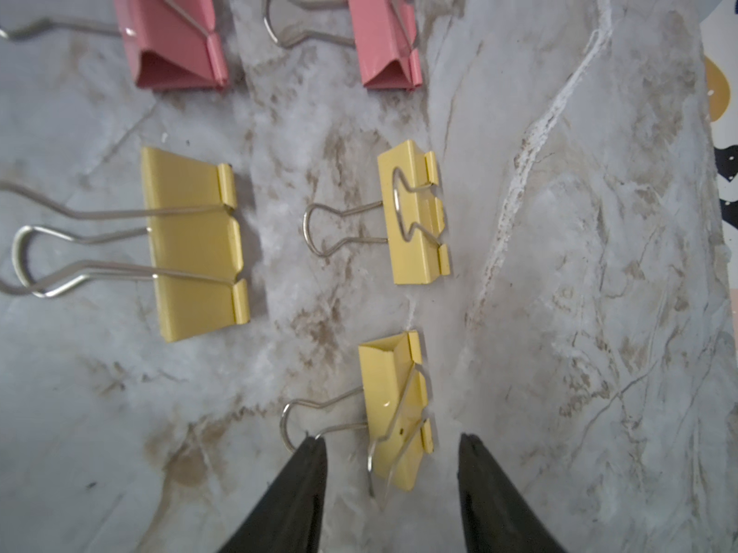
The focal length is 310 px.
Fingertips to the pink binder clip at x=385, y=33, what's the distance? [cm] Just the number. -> 13.3
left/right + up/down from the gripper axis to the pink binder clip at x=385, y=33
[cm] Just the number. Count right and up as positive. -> -0.4, 11.1
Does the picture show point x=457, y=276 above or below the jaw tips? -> above
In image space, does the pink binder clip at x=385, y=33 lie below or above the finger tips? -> above
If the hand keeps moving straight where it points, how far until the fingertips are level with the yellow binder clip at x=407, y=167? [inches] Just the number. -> 2.3
